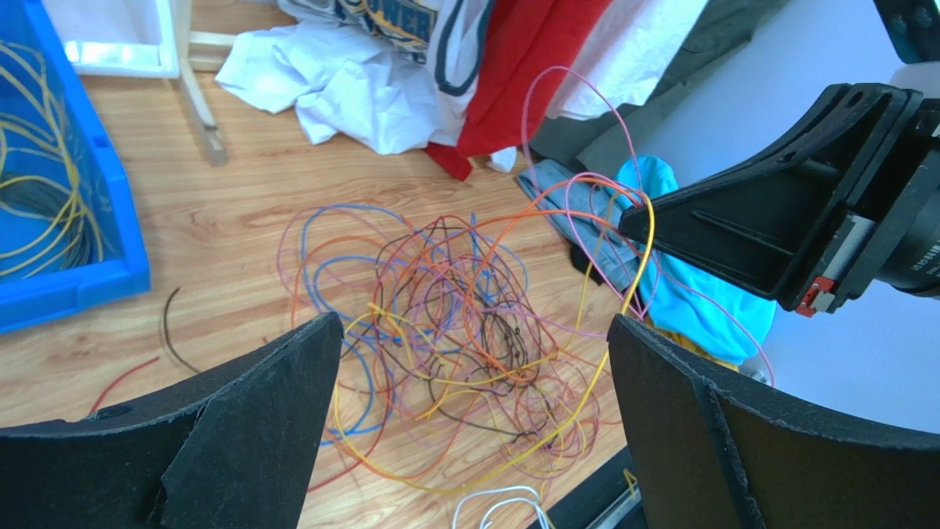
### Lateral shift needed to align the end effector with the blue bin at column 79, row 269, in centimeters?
25.7 centimeters to the left

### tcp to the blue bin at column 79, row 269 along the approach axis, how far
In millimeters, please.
111 millimeters

